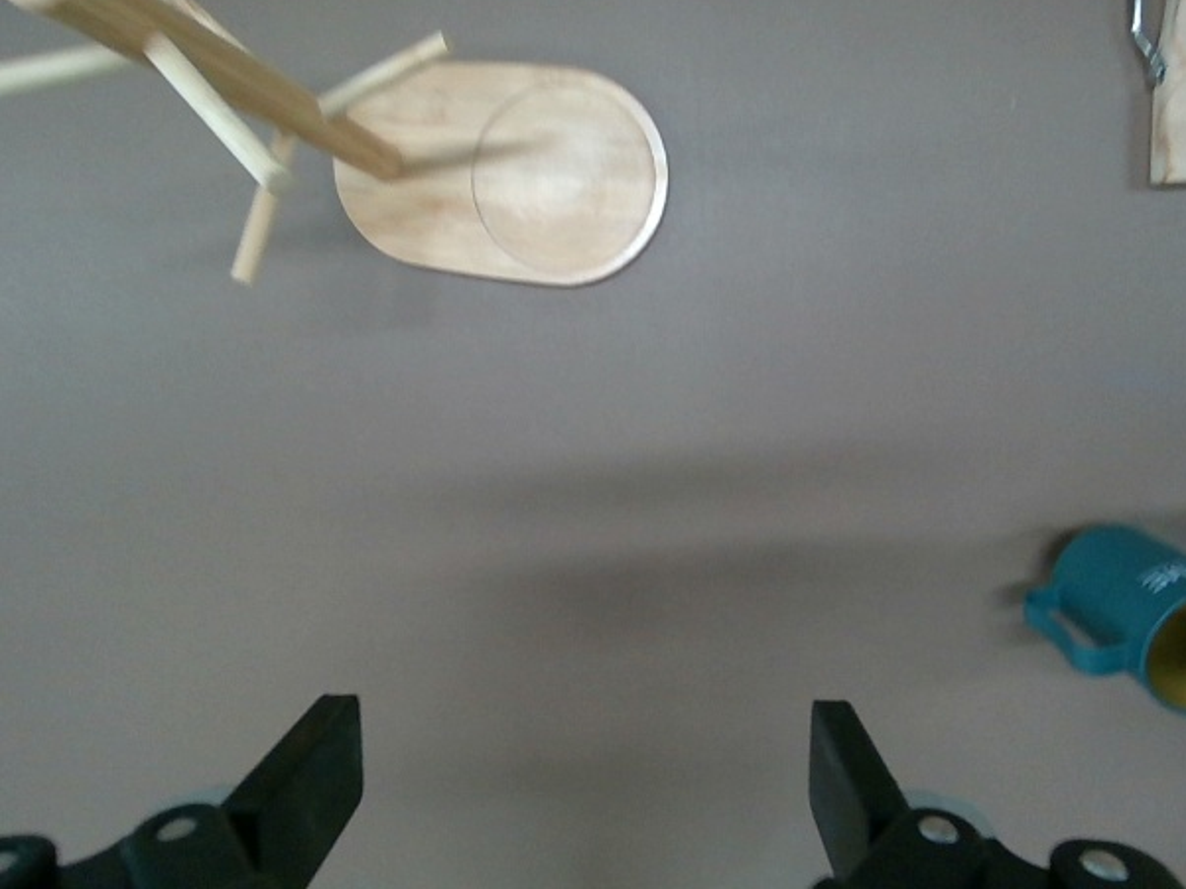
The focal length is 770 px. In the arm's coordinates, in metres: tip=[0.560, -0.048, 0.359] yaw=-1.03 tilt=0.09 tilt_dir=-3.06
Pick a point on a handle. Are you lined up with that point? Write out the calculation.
Handle: pixel (1096, 661)
Spot straight below the gripper: (642, 425)
Offset right in the image ≈ 0.260 m
Offset up in the image ≈ -0.122 m
Image right, in the arm's axes = (cos(yaw), sin(yaw)) = (cos(-1.03), sin(-1.03)) = (0.515, -0.857)
Image up, in the arm's axes = (-sin(yaw), cos(yaw)) = (0.857, 0.515)
Move = offset right × image right + offset up × image up = 0.260 × (0.515, -0.857) + (-0.122) × (0.857, 0.515) = (0.029, -0.286) m
Target = tip + move = (0.560, -0.048) + (0.029, -0.286) = (0.589, -0.334) m
Distance to move = √(0.029² + (-0.286)²) = 0.287 m
Lined up (within 0.02 m)? 0.287 ≥ 0.02, so no
